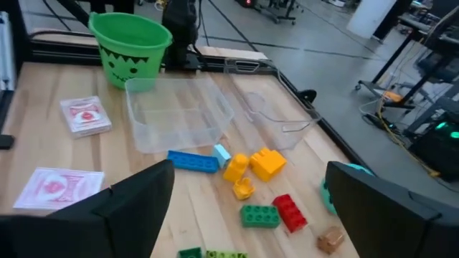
[request] Can you see if the blue brick at pixel (190, 161) is left of the fingertips? Yes or no?
[reply] Yes.
[request] What is the remaining forward travel for the fingers to reach the green brick at pixel (259, 216)? I need it in inches. Roughly is fine.
[reply] 9
[request] How much farther forward along the gripper's axis is the blue brick at pixel (190, 161) than the fingertips? I need it in inches. Roughly is fine.
[reply] 12
[request] Would you need to slide right to line up with the green brick at pixel (259, 216)? Yes or no?
[reply] Yes.
